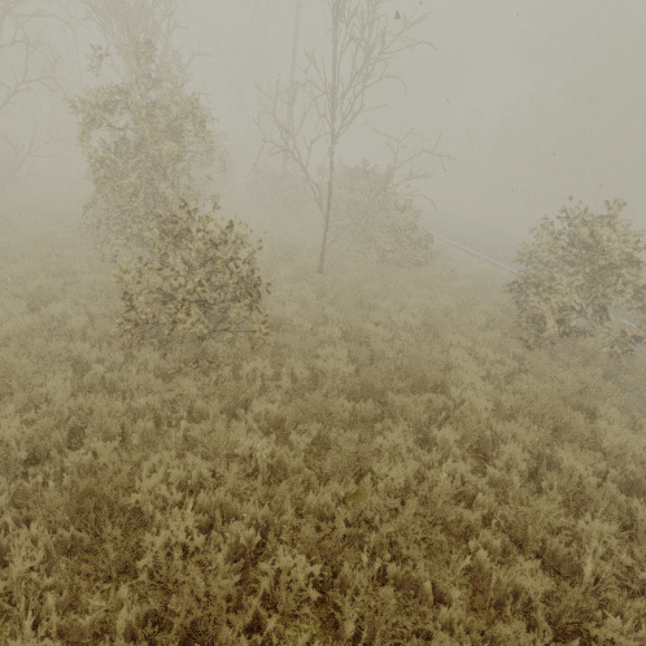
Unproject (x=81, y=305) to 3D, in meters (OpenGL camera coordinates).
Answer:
(-5.20, 0.38, -8.55)

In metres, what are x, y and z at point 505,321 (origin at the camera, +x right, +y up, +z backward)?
(4.32, 0.07, -10.28)

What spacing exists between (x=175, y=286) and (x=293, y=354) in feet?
8.15

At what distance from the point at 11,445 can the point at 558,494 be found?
6.69 m

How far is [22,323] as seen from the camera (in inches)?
265

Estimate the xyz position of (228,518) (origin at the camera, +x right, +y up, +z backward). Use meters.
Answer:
(-1.01, -2.06, -4.45)

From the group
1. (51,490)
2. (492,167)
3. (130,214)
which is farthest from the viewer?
(492,167)

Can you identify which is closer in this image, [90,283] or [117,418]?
[117,418]

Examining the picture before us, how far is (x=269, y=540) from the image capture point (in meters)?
4.15

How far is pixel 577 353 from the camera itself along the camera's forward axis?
380 inches

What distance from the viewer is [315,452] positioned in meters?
5.86

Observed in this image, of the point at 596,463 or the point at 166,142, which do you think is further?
the point at 166,142

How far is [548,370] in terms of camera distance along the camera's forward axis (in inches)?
332

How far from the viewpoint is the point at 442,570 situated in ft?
14.6

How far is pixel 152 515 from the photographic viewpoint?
4383mm

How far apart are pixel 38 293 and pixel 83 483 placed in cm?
570

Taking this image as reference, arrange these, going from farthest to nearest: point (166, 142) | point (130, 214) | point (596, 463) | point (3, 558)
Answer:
1. point (130, 214)
2. point (166, 142)
3. point (596, 463)
4. point (3, 558)

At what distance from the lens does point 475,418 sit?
6.33 meters

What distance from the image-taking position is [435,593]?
424cm

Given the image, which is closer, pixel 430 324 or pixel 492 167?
pixel 430 324
